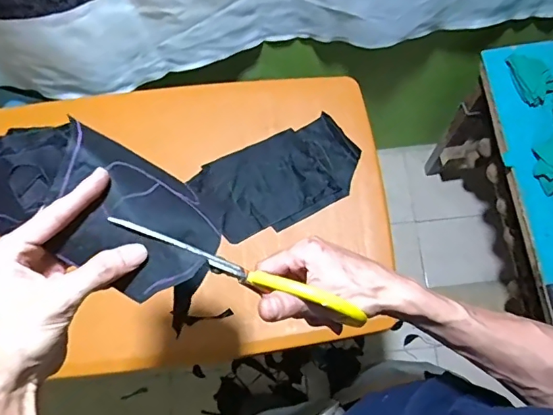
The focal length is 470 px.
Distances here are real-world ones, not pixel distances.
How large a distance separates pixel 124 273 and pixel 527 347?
0.344 metres

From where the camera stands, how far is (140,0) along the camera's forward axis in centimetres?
83.2

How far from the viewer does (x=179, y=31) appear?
91.7 centimetres

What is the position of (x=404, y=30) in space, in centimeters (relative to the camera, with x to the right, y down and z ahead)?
(25.7, -35.1, 92.9)

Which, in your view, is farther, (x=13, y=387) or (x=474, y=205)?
(x=474, y=205)

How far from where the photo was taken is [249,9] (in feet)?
3.038

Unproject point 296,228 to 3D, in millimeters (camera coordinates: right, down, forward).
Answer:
(37, 36, 783)

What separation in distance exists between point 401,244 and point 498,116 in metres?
0.668

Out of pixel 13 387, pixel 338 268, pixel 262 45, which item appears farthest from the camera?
pixel 262 45

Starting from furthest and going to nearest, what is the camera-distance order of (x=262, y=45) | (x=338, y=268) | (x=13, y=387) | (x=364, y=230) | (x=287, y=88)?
(x=262, y=45)
(x=287, y=88)
(x=364, y=230)
(x=338, y=268)
(x=13, y=387)

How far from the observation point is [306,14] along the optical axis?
0.935 metres

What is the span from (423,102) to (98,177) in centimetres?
116.5

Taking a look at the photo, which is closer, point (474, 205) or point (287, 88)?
point (287, 88)

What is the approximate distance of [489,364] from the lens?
0.408 m

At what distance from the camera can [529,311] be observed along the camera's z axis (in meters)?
1.195

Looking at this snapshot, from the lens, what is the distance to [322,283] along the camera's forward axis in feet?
1.264

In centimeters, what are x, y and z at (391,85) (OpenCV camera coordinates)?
(34.4, -35.6, 136.9)

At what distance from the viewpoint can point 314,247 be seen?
405 mm

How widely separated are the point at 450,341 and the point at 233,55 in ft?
2.639

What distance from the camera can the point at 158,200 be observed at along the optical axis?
40.3cm

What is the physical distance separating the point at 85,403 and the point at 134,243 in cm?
126.0

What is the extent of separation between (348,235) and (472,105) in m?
0.588

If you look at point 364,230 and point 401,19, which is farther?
point 401,19
